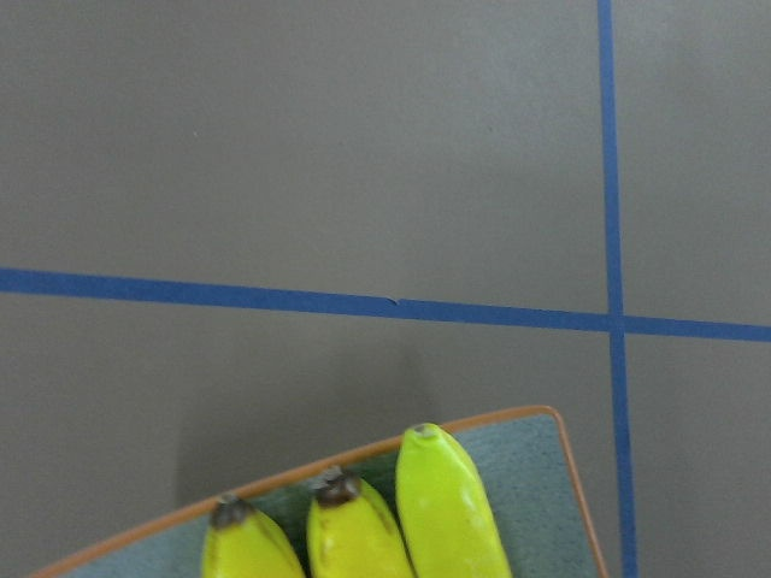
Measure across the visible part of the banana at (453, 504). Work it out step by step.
Real span ≈ 3.3 cm
Endpoints: (401, 521), (486, 494)
Span in pixels = √((486 - 401)² + (521 - 494)²) = 89 px
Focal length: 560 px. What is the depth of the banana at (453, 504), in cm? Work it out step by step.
Distance = focal length · real span / span in pixels = 560 · 3.3 / 89 = 20.8 cm
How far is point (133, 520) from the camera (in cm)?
24.2
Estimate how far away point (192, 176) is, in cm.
26.9
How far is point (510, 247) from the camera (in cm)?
31.3
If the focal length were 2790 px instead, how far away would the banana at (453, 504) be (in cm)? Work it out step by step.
Distance = focal length · real span / span in pixels = 2790 · 3.3 / 89 = 103.4 cm
